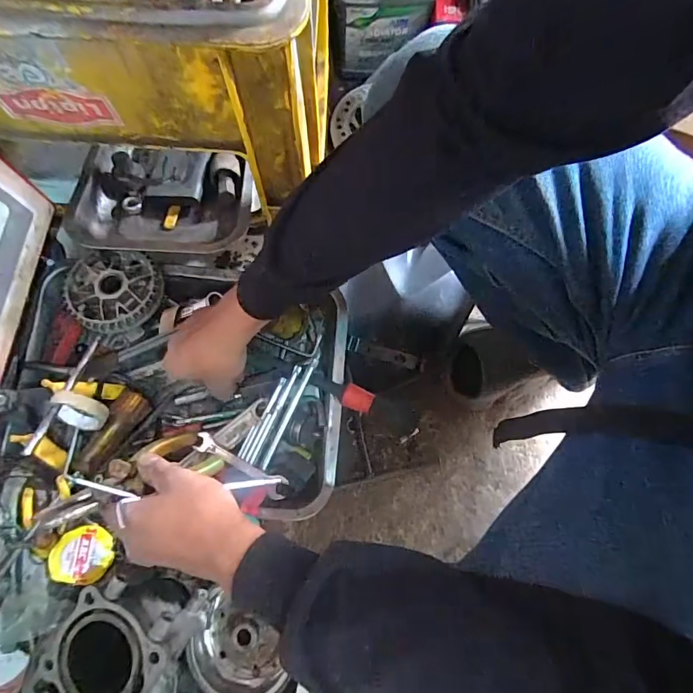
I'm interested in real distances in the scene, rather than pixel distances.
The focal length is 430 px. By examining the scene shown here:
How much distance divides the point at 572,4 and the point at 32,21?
32.3cm

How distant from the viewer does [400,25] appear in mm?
645

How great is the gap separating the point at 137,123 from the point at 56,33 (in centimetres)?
9.6

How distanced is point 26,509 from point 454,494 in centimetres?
49.0

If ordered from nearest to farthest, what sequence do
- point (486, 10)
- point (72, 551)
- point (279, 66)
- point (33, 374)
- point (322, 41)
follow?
1. point (486, 10)
2. point (279, 66)
3. point (72, 551)
4. point (33, 374)
5. point (322, 41)

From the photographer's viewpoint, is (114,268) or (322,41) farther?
(322,41)

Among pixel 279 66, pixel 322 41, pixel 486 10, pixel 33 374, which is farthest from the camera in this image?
pixel 322 41

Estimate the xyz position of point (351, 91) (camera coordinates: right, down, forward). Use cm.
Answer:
(0.9, -41.2, 70.1)

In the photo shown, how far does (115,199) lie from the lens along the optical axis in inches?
19.43

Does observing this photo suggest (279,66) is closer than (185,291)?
Yes

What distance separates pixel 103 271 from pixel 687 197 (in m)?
0.55

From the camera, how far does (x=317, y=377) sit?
0.48 metres

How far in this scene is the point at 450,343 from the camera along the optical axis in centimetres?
59.1

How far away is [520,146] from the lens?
0.24 m

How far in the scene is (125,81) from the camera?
333mm

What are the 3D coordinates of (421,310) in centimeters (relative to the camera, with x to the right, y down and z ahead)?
(10.2, -4.9, 59.1)

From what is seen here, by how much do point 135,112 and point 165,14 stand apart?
10.6 cm

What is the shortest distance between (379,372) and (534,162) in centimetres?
37.8

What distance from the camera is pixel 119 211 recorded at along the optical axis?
49.2cm

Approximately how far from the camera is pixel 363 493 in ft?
1.89

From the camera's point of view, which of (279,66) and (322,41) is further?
(322,41)

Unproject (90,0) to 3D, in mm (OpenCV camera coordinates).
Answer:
(-164, -221, 277)

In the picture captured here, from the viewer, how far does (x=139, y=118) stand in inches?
14.71
